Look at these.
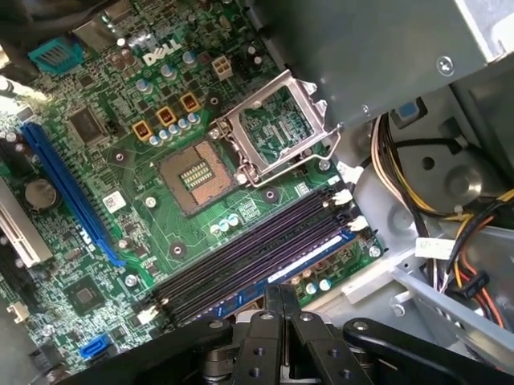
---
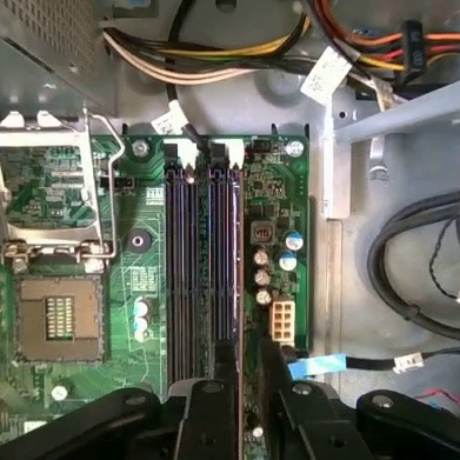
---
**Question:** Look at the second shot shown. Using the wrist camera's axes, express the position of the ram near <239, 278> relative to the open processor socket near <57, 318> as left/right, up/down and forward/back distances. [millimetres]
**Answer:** Right 85 mm; up 22 mm; back 23 mm

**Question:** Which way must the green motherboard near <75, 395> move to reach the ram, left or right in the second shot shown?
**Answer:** Right

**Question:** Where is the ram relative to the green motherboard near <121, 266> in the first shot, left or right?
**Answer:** Right

